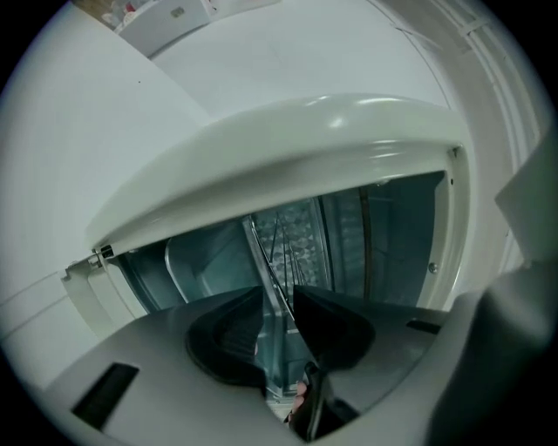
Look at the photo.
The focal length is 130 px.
From where this photo was taken, how far away is the spot at (247, 304) (inches)? Reply in plain English. 3 inches.
From where this photo was taken, how far away is the spot at (338, 300) (inches)? Reply in plain English. 3 inches.
From where this photo was taken, how far away is the spot at (272, 275) (inches)? Reply in plain English. 13 inches.
From where this photo was taken, how far away is the spot at (297, 234) (inches)? Reply in plain English. 12 inches.
From where this photo was taken, how far away is the spot at (261, 236) (inches)? Reply in plain English. 12 inches.
From where this photo was taken, how far away is the spot at (262, 226) (inches)? Reply in plain English. 12 inches.
